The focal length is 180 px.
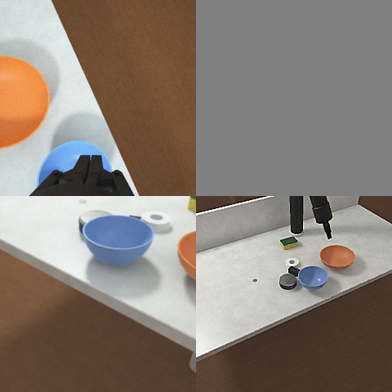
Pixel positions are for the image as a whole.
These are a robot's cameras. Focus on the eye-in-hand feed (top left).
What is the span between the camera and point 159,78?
1210 mm

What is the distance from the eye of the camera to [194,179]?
3.636 ft

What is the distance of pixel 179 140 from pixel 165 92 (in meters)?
0.327

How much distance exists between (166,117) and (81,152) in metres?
0.911

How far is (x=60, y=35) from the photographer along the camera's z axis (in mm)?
454

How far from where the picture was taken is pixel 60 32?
0.455m

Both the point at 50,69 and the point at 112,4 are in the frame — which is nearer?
the point at 50,69

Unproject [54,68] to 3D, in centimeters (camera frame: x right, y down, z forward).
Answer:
(-10.3, -7.0, 43.5)

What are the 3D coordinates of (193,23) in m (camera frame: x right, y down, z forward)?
(0.737, -0.575, 1.350)

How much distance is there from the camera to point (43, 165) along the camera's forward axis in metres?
0.333

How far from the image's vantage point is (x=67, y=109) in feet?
1.378

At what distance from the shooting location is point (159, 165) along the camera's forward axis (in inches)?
43.00

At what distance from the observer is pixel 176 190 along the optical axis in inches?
42.40

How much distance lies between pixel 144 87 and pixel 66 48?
828 millimetres

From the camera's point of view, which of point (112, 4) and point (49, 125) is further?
point (112, 4)

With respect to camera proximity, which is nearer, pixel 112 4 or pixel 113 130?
pixel 113 130

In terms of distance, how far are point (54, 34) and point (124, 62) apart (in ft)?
2.628
